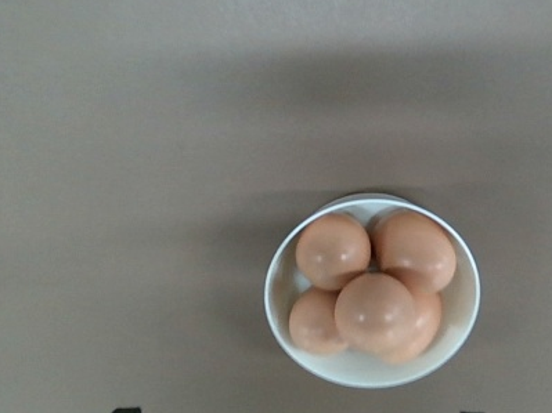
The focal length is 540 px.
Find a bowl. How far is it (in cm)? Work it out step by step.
Position in the image: (352, 368)
Edges: (280, 246), (465, 339)
Size in the image = sqrt((465 - 280)^2 + (339 - 246)^2) = 207 px
Physical size ≈ 12.0 cm
Depth = focal length * physical size / size in the image = 540 * 12.0 / 207 = 31.3 cm
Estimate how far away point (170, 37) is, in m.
0.289
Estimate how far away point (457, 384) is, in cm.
38.3
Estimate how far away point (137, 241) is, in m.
0.335
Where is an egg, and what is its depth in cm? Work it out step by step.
Position in the image: (332, 253)
Edges: (302, 273), (363, 227)
Size in the image = sqrt((363 - 302)^2 + (273 - 227)^2) = 76 px
Physical size ≈ 4.1 cm
Depth = focal length * physical size / size in the image = 540 * 4.1 / 76 = 29.1 cm
